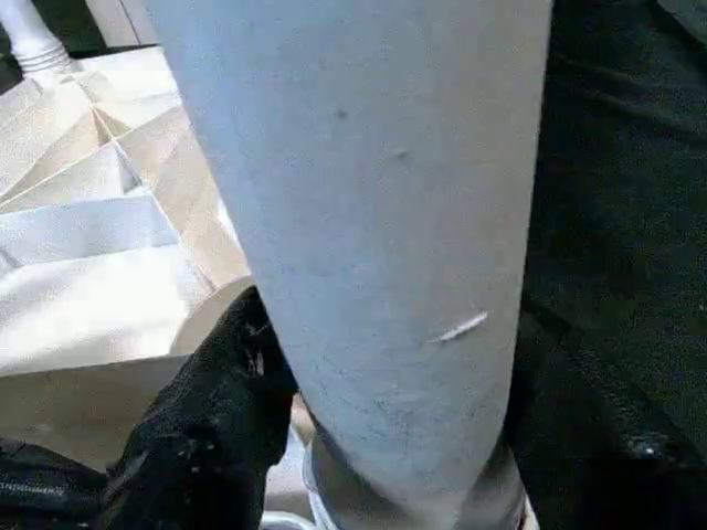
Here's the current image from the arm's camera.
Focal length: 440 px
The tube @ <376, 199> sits 52 mm from the camera.
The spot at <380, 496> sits 93 mm from the camera.
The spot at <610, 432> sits 64 mm from the camera.
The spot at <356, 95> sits 45 mm from the camera.
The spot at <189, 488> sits 63 mm from the camera.
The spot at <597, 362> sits 73 mm from the camera.
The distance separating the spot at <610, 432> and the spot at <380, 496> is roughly 50 mm.
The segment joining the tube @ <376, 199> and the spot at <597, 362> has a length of 49 mm.
